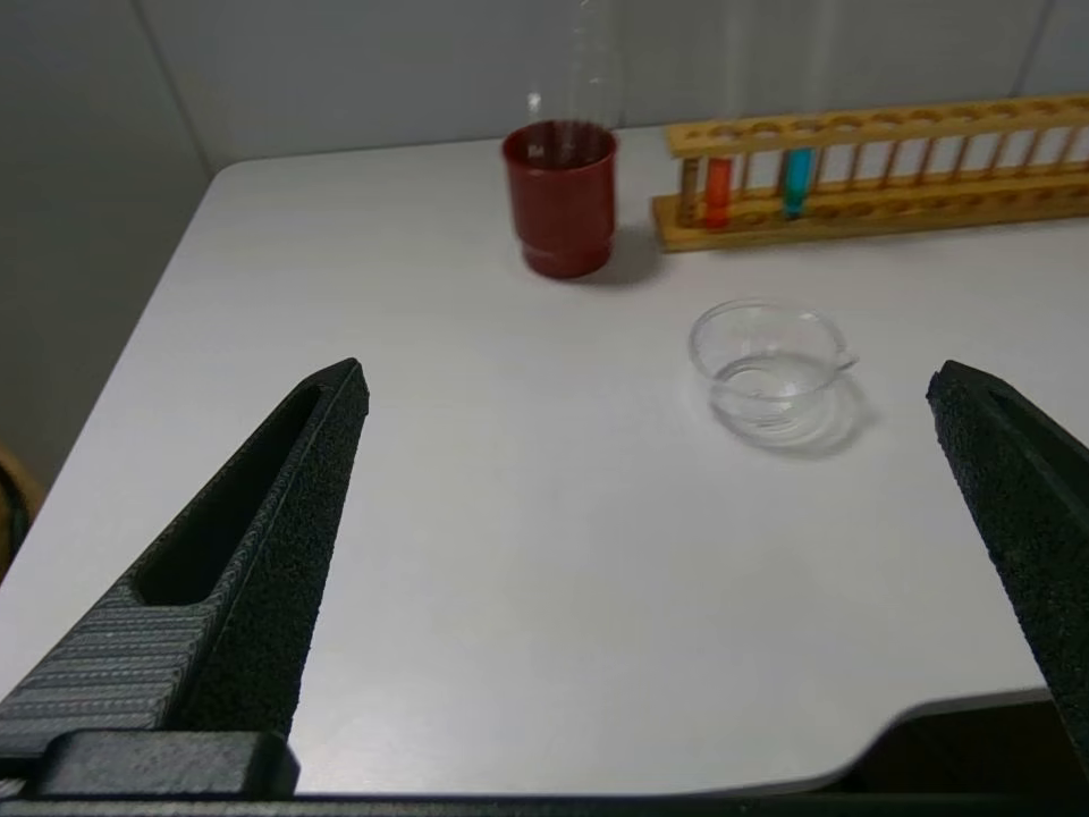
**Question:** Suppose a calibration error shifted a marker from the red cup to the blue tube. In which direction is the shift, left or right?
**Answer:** Right.

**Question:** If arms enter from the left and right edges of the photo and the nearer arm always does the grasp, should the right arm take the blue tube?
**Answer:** Yes.

